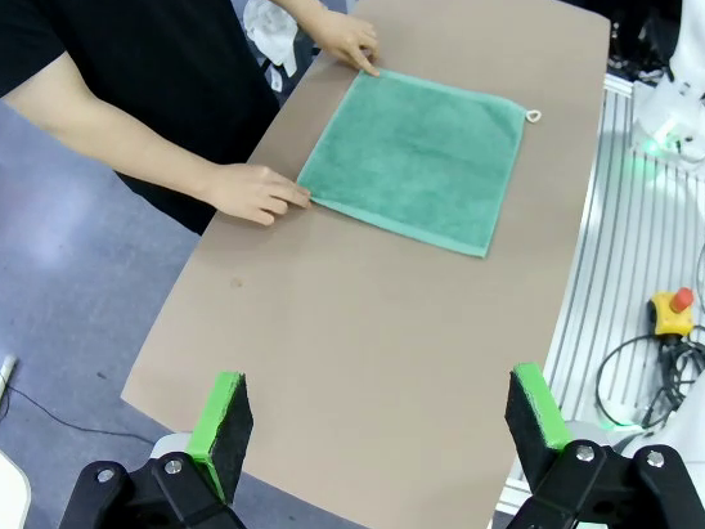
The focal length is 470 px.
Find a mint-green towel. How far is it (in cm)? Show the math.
Position in the image: (412, 158)
Edges: (326, 130), (508, 183)
Size in the image = sqrt((508 - 326)**2 + (183 - 130)**2) = 190 px
Physical size ~ 34.3 cm
Depth = focal length * physical size / size in the image = 470 * 34.3 / 190 = 84.8 cm
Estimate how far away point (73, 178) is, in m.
1.97
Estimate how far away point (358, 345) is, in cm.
68.4
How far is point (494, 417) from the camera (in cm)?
62.9
